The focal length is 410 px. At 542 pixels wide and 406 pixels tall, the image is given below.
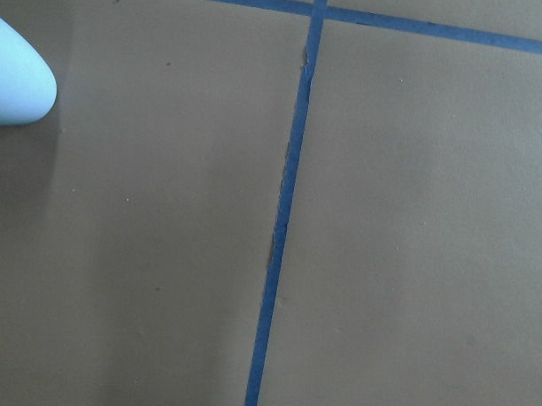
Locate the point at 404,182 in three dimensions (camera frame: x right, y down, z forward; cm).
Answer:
(10.4, -1.6, 32.1)

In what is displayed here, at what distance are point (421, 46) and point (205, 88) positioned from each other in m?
0.172

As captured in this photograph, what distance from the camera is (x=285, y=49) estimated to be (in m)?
0.321

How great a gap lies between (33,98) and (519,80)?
0.366m

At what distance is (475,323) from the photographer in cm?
32.1

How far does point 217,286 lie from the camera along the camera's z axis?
1.059ft

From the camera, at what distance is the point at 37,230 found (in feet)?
1.065

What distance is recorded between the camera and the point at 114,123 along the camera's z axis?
0.323m

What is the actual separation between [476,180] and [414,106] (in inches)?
2.94

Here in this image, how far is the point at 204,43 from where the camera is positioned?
1.056 ft

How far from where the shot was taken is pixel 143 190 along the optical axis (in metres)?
0.323

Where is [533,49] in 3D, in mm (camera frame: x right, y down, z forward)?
(206, -121, 319)

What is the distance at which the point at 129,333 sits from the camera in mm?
324

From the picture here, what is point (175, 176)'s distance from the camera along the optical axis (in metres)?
0.323

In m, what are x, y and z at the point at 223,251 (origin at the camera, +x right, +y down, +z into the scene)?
(-0.037, 0.038, 0.323)

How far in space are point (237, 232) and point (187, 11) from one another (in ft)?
0.589

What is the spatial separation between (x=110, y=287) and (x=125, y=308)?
20mm

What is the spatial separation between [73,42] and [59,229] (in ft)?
0.491
